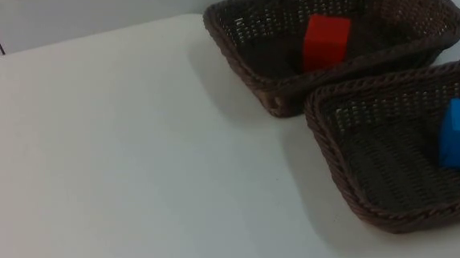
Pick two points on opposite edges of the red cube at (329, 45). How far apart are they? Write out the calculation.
Real span ≈ 4.8 cm
Endpoints: (304, 42), (346, 47)
Span in the image = √((346 - 304)² + (47 - 42)²) = 42 px
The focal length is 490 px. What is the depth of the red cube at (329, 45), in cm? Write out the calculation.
Depth = focal length · real span / span in the image = 490 · 4.8 / 42 = 56.0 cm
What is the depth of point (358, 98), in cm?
52.8
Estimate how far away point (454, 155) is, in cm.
49.6
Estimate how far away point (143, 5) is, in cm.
70.1
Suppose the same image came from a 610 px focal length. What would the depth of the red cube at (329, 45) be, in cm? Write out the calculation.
Depth = focal length · real span / span in the image = 610 · 4.8 / 42 = 69.7 cm
